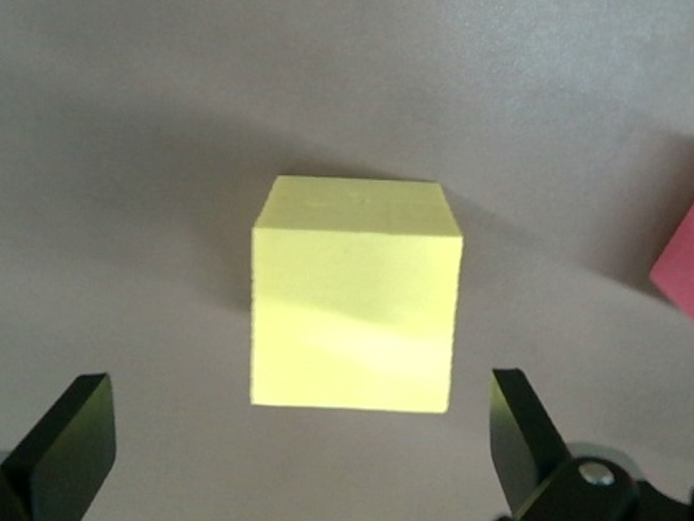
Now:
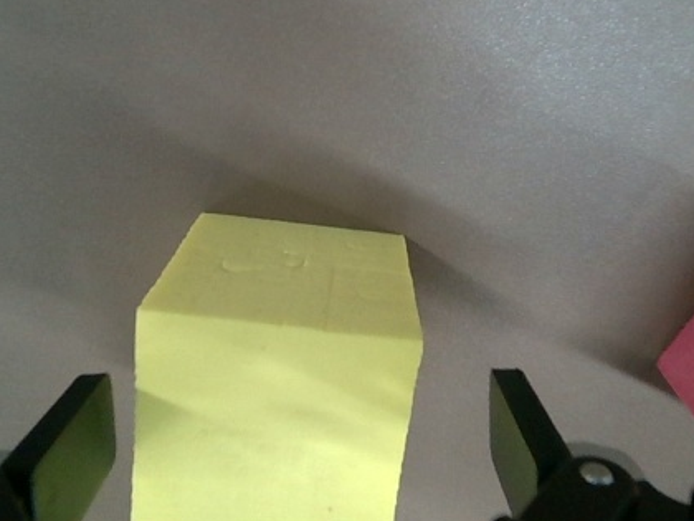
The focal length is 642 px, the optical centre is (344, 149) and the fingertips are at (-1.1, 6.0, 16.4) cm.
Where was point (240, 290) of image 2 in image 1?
[322, 216]
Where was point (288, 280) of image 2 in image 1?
[356, 210]
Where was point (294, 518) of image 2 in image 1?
[374, 382]
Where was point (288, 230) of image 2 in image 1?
[349, 182]
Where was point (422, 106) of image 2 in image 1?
[445, 79]
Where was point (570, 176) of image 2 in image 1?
[565, 126]
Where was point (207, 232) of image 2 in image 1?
[287, 185]
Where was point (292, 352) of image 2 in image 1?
[367, 252]
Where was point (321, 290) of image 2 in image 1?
[382, 214]
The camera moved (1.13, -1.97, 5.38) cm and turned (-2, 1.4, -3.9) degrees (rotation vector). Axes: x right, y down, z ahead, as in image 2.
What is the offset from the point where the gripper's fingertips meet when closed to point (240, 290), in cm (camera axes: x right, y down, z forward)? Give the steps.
In image 1: (322, 216)
Lens distortion: small
With the camera's turn undone = (322, 216) rotated by (2, -1.4, 3.9) degrees = (303, 191)
Parallax in y = 191 - 290 = -99 px
Pixels from centre = 191 - 149 = 42 px
Depth = (focal length * move down - pixels from centre * move ahead) / parallax = (642 * (-1.97) - 42 * 5.38) / (-99) = (-1264.74 - 225.96) / (-99) = -1490.7 / (-99) = 15.1 cm
Right of the camera = (x - centre x) * depth / focal length = (240 - 344) * 15.1 / 642 = -2.4 cm
Down from the camera = (y - centre y) * depth / focal length = (290 - 149) * 15.1 / 642 = 3.3 cm
From the fingertips = (right, down, depth) - fingertips = (-2.4, 3.3, 15.1) - (-1.1, 6.0, 16.4) = (-1.3, -2.7, -1.3) cm
Would the fingertips close on that exact spot? no
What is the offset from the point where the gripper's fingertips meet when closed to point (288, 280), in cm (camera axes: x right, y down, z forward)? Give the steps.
In image 1: (356, 210)
Lens distortion: small
With the camera's turn undone = (356, 210) rotated by (2, -1.4, 3.9) degrees = (337, 188)
Parallax in y = 188 - 280 = -92 px
Pixels from centre = 188 - 149 = 39 px
Depth = (focal length * move down - pixels from centre * move ahead) / parallax = (642 * (-1.97) - 39 * 5.38) / (-92) = (-1264.74 - 209.82) / (-92) = -1474.56 / (-92) = 16.0 cm
Right of the camera = (x - centre x) * depth / focal length = (288 - 344) * 16.0 / 642 = -1.4 cm
Down from the camera = (y - centre y) * depth / focal length = (280 - 149) * 16.0 / 642 = 3.3 cm
From the fingertips = (right, down, depth) - fingertips = (-1.4, 3.3, 16.0) - (-1.1, 6.0, 16.4) = (-0.3, -2.7, -0.4) cm
Would the fingertips close on that exact spot? no
